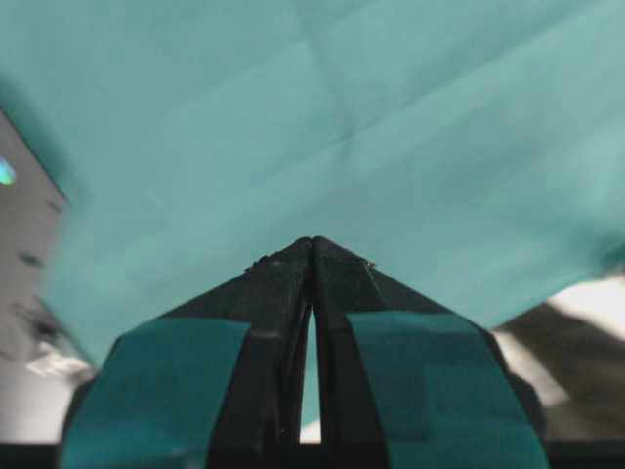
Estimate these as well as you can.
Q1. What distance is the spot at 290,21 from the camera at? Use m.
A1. 0.392 meters

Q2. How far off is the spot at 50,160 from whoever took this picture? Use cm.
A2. 38.5 centimeters

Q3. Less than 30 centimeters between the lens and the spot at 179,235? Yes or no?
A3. No

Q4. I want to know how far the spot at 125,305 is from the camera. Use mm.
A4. 121 millimeters

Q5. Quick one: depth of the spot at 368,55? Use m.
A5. 0.417 meters

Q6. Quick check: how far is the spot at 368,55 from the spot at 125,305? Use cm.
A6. 33.3 centimeters

